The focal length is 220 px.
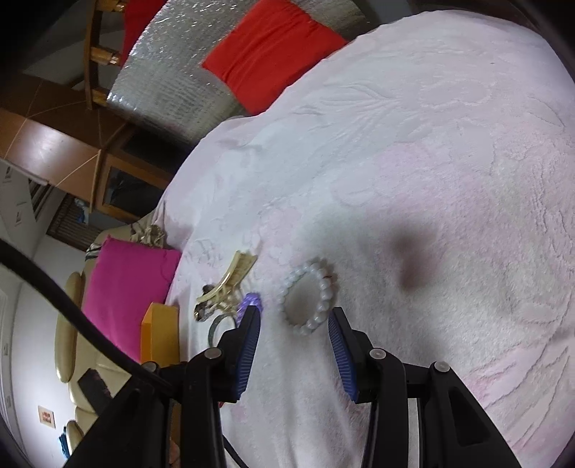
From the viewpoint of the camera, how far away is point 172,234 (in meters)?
0.645

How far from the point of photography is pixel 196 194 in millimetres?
553

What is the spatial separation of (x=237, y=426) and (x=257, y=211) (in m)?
0.284

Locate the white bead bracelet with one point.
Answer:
(309,299)

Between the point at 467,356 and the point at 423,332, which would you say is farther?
the point at 423,332

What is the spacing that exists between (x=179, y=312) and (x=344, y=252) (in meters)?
0.395

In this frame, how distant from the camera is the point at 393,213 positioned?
154 mm

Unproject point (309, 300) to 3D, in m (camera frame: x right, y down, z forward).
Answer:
(0.017, 0.041, 0.190)

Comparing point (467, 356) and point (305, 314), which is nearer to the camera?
point (467, 356)

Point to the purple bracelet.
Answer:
(252,301)

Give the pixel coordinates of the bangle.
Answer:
(217, 326)

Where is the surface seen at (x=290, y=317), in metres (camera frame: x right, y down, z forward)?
(0.000, 0.060, 0.201)

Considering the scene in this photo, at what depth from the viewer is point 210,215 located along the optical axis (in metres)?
0.480

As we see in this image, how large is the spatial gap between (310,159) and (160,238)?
59.6cm

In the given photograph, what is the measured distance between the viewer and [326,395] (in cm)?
14.7

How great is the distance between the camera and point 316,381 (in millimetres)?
158

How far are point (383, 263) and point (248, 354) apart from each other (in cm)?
11.2

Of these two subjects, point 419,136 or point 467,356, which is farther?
point 419,136

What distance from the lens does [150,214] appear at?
0.851 meters

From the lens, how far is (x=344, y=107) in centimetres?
24.0
